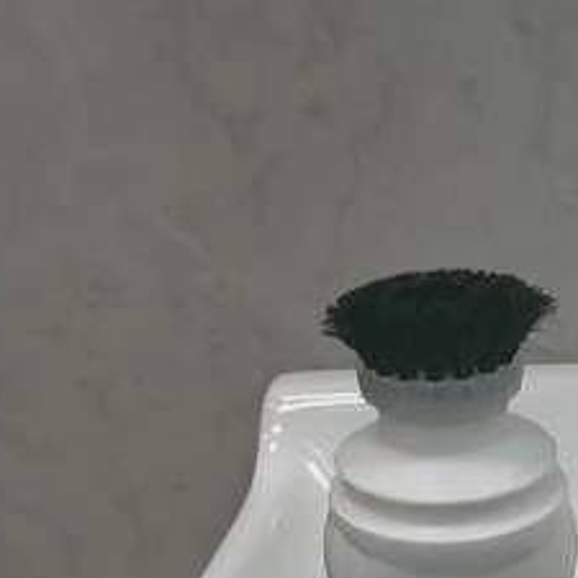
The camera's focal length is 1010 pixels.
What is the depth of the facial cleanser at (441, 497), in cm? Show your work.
Actual size ≈ 3.8 cm
Edges: (330, 497), (569, 497)
Apparent size = 569 − 330 = 239 px
Depth = focal length × actual size ÷ apparent size = 1010 × 3.8 ÷ 239 = 16.1 cm
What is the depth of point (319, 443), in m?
0.362
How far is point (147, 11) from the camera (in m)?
0.359
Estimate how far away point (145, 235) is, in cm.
38.9
